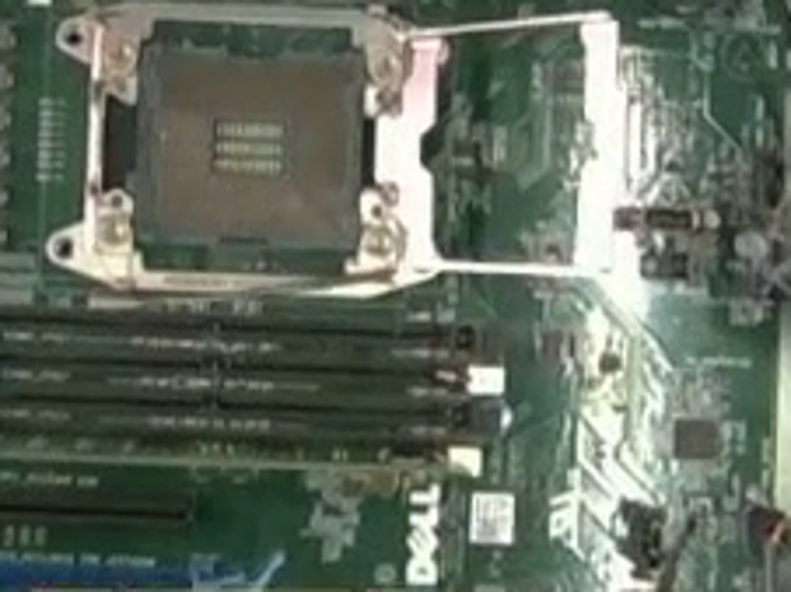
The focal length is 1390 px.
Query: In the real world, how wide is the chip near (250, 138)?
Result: 5.9 cm
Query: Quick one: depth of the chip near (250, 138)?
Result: 36.5 cm
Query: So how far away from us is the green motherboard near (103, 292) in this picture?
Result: 36.4 cm
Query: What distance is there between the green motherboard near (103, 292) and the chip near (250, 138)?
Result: 5.6 cm
